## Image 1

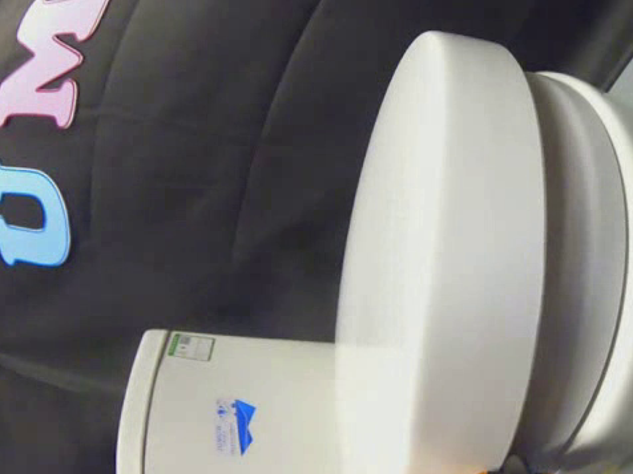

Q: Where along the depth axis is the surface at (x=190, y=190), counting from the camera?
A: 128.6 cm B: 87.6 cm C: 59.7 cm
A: B
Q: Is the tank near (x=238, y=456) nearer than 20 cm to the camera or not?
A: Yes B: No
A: B
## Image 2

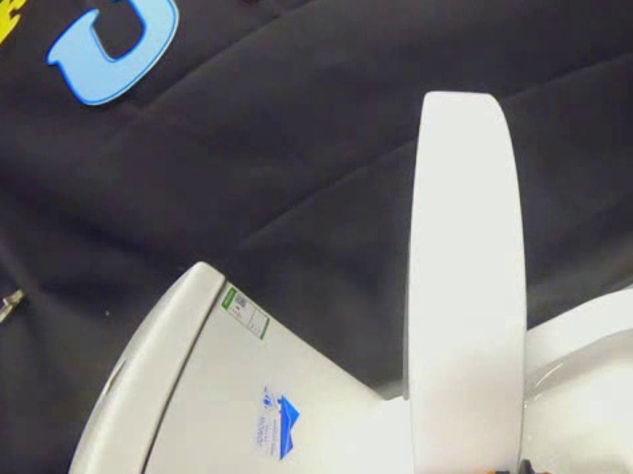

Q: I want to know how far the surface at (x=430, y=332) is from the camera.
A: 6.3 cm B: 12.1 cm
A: B
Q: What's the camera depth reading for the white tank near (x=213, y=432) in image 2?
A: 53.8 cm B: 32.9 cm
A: B
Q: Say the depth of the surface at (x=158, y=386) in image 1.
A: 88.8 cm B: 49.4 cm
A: B
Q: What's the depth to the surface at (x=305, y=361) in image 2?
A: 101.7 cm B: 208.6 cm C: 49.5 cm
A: C
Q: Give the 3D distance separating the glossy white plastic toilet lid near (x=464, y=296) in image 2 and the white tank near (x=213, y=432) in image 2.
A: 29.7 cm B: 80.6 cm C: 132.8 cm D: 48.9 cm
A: A
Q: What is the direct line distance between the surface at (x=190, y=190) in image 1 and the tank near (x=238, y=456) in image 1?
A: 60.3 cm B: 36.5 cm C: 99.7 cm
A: A
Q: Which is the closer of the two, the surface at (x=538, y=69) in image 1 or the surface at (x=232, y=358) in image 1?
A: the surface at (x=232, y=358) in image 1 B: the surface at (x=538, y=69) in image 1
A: A
